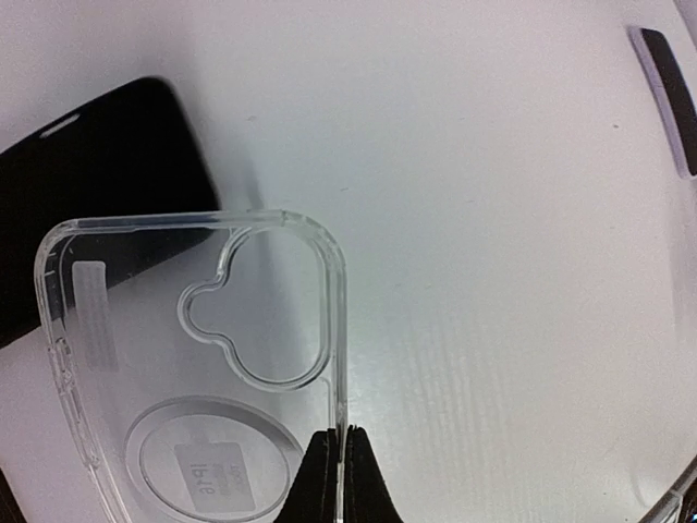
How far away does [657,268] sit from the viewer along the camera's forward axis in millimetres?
215

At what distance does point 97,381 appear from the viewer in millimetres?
130

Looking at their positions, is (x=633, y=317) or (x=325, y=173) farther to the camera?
(x=633, y=317)

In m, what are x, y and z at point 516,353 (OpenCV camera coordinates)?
(0.095, 0.052, 0.177)

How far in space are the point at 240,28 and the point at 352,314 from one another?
142 mm

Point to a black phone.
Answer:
(82, 207)

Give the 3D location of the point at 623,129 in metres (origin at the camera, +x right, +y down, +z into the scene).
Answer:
(0.214, -0.094, 0.211)

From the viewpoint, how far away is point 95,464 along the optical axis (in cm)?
12.6

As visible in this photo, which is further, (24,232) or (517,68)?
(517,68)

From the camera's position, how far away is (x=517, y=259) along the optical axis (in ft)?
0.587

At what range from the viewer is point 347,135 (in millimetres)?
160

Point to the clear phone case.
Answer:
[196, 360]

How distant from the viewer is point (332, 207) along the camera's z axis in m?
0.157

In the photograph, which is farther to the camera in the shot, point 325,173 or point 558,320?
point 558,320

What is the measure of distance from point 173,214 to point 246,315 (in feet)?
0.164

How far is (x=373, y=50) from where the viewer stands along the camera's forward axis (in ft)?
0.540

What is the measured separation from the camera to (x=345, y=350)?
156mm

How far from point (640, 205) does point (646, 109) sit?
9.5 centimetres

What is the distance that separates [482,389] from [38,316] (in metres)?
0.211
